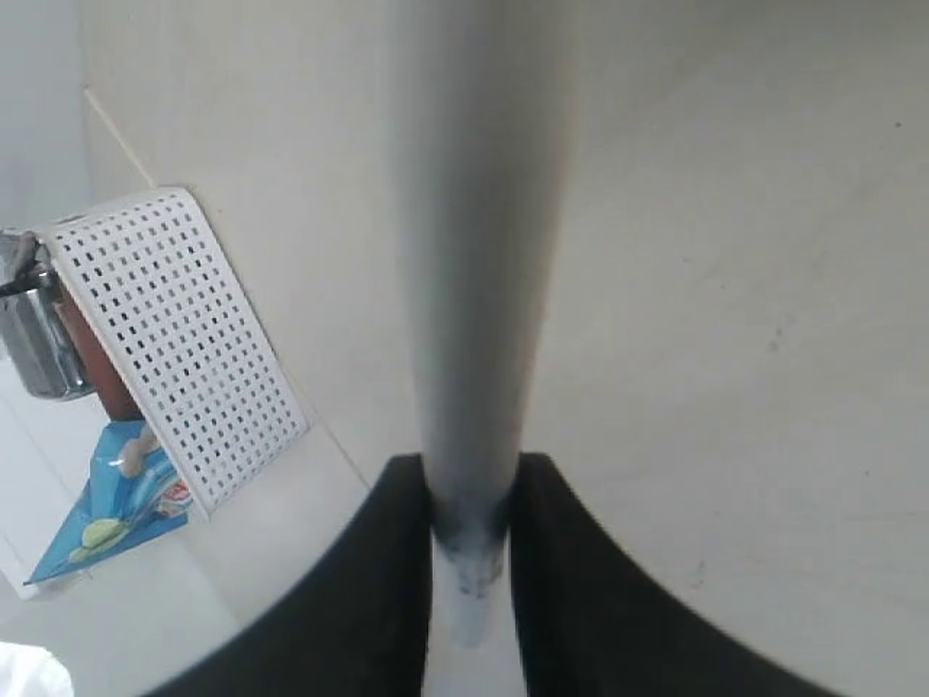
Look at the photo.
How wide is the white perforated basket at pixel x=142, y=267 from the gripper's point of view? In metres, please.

roughly 0.09 m

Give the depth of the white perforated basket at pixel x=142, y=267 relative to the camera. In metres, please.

roughly 0.43 m

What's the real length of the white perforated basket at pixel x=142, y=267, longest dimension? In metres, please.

roughly 0.20 m

